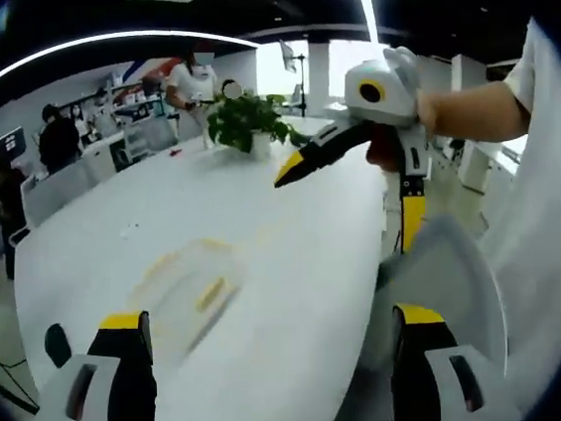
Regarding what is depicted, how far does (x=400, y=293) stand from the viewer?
30.1 centimetres

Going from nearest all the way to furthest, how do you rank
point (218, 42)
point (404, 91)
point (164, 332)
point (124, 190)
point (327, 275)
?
1. point (404, 91)
2. point (164, 332)
3. point (327, 275)
4. point (124, 190)
5. point (218, 42)

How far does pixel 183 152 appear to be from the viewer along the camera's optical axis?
3.396ft

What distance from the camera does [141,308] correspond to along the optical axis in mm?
283

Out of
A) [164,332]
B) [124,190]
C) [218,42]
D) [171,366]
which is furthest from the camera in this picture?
[218,42]

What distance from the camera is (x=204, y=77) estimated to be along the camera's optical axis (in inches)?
53.84

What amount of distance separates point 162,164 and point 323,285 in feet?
3.03

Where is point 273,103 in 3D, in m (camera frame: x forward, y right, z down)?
(0.826, -0.026, -0.459)

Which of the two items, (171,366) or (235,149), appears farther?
(235,149)

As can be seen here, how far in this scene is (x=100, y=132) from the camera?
2692mm

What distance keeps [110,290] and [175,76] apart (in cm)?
154.0

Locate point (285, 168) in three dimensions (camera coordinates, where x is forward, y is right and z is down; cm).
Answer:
(25.5, 0.6, -5.2)

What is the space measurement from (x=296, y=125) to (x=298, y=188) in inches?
41.56

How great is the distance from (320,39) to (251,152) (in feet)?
18.04

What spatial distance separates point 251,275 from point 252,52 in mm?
6290

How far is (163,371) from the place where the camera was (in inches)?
7.76

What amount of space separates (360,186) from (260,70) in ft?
18.77

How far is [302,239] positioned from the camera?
17.72 inches

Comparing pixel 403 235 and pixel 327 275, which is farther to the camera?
pixel 327 275

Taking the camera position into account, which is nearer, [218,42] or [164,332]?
[164,332]

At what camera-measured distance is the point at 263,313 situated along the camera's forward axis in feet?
0.99

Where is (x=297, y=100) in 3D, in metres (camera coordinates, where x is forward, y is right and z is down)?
(2.177, 0.203, -1.253)

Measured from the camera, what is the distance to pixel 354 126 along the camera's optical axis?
22.7 cm
